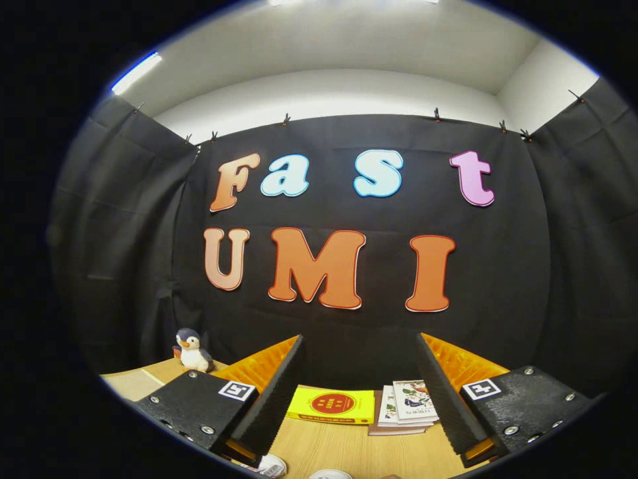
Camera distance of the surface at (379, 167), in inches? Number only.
33.2
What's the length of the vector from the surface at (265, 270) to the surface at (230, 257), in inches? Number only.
8.6
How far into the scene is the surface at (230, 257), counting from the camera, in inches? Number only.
38.2
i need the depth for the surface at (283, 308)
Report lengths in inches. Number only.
32.8
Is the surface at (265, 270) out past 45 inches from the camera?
no
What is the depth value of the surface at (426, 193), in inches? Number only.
29.9
